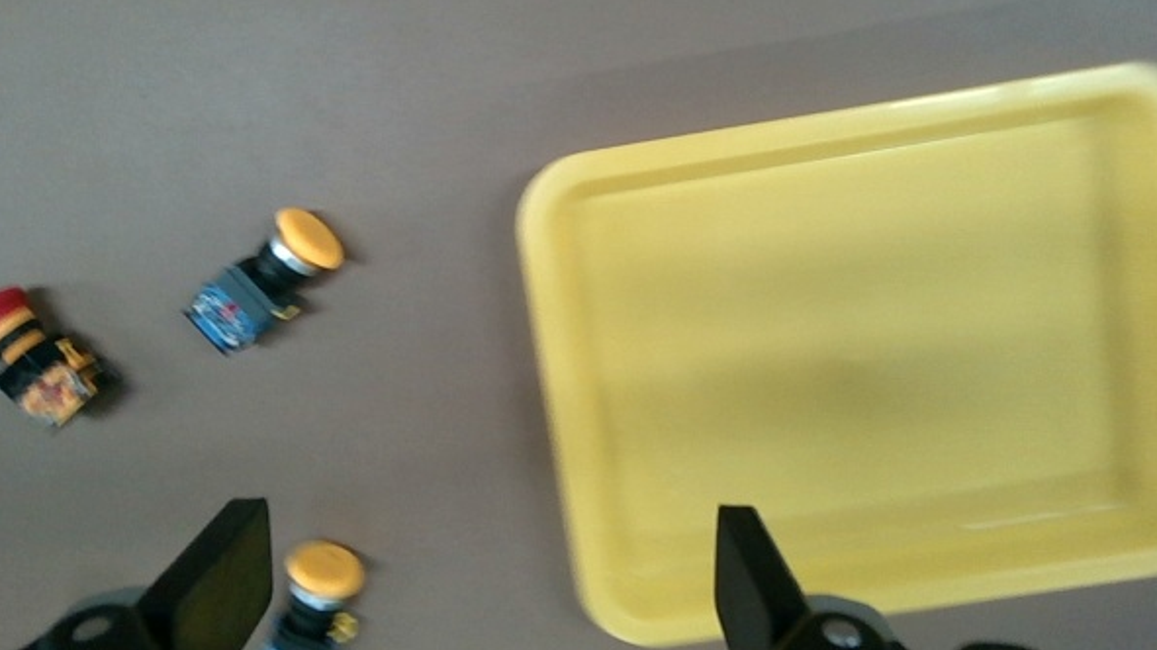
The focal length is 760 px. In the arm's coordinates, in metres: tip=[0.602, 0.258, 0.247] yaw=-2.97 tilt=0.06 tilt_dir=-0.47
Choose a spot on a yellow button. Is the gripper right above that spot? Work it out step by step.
Yellow button: pixel (322, 566)
Going straight down, the gripper lands at: (545, 328)
Gap right in the picture ≈ -0.124 m
Gap up in the picture ≈ -0.133 m
Picture right, in the arm's axes = (cos(yaw), sin(yaw)) = (cos(-2.97), sin(-2.97)) = (-0.985, -0.171)
Picture up, in the arm's axes = (-sin(yaw), cos(yaw)) = (0.171, -0.985)
Move = gap right × picture right + gap up × picture up = -0.124 × (-0.985, -0.171) + (-0.133) × (0.171, -0.985) = (0.099, 0.152) m
New position = tip + move = (0.602, 0.258) + (0.099, 0.152) = (0.701, 0.410) m
Length of the move = √(0.099² + 0.152²) = 0.181 m
Lined up (within 0.02 m)? 0.181 ≥ 0.02, so no
